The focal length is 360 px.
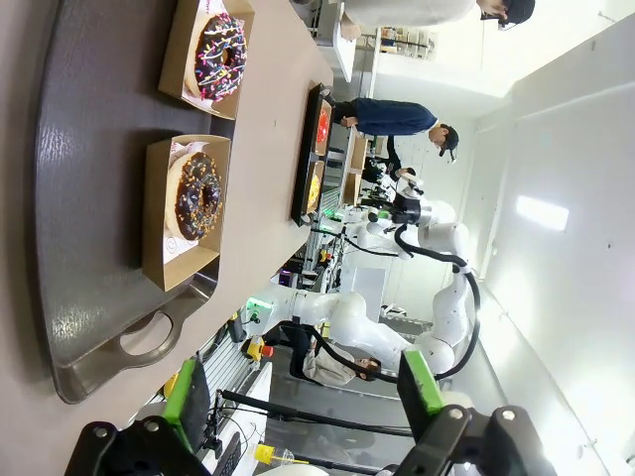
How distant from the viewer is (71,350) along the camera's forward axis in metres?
0.24

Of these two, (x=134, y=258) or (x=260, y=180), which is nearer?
(x=134, y=258)

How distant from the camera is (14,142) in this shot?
0.16m

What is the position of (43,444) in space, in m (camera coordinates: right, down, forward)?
(-0.218, 0.162, 0.200)

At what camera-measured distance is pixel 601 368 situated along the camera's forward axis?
168.4cm

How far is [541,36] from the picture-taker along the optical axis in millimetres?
2812

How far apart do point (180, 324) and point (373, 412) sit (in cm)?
444.9

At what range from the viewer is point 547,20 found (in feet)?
8.56

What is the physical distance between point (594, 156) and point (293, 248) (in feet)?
8.30

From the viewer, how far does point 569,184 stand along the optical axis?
2474 millimetres

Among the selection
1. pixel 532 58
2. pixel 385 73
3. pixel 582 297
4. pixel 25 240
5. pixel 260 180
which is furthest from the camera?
pixel 385 73

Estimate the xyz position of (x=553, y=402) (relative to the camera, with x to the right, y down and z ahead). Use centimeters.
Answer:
(185.8, 120.5, 213.8)

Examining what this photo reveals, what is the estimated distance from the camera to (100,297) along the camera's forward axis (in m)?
0.28

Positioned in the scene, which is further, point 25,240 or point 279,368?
point 279,368

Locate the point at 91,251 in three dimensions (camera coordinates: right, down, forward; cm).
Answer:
(-18.0, 0.5, 25.7)

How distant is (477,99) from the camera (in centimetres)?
411.9

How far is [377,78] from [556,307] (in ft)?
11.31

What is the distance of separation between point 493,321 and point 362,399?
1.90 metres

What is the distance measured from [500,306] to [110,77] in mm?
4098

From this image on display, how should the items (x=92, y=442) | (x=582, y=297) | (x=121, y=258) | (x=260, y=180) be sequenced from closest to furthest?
1. (x=92, y=442)
2. (x=121, y=258)
3. (x=260, y=180)
4. (x=582, y=297)

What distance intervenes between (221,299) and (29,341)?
39.4 cm

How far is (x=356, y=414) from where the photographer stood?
13.778 feet

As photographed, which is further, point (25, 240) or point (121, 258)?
point (121, 258)
